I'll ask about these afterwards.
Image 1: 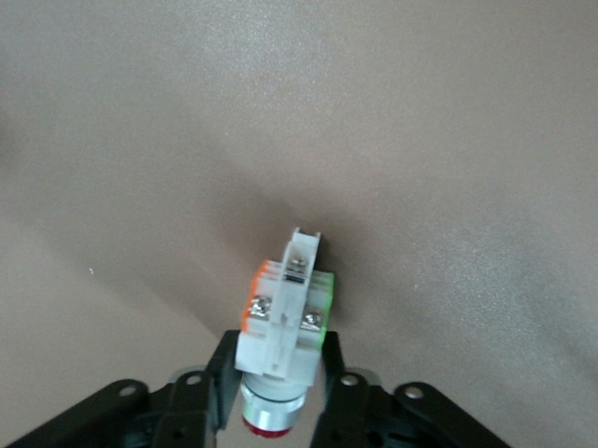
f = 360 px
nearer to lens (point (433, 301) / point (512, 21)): point (512, 21)
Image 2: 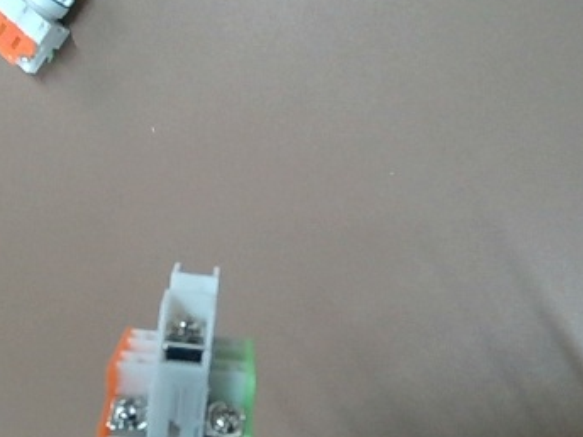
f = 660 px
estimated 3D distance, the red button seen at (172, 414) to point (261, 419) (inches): 13.1
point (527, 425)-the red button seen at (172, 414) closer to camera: red button seen at (172, 414)
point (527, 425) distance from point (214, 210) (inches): 9.5
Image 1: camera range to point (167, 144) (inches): 6.0
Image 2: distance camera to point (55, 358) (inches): 17.5
